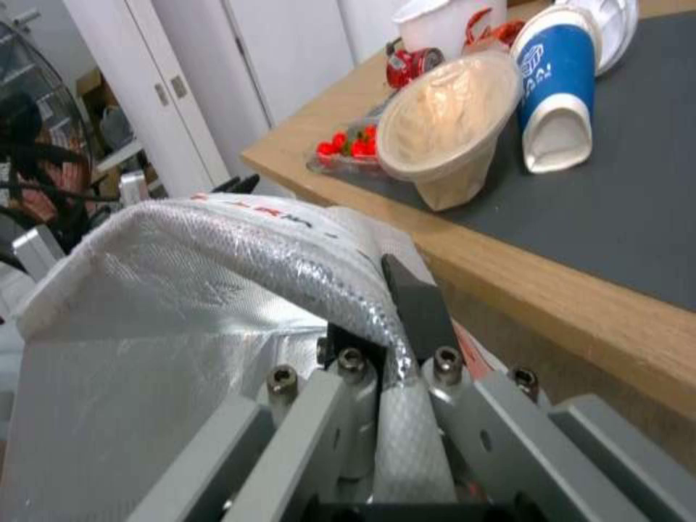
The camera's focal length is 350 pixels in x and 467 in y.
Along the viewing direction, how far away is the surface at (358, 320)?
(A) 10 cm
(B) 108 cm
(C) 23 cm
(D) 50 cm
(A) 10 cm
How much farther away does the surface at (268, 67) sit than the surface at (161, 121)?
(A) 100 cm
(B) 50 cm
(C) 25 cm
(C) 25 cm
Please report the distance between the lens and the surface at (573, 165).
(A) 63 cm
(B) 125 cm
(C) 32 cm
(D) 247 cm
(C) 32 cm
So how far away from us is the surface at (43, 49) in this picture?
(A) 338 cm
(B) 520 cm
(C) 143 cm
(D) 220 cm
(A) 338 cm
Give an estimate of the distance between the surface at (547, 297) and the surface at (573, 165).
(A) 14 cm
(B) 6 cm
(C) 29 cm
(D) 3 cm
(A) 14 cm
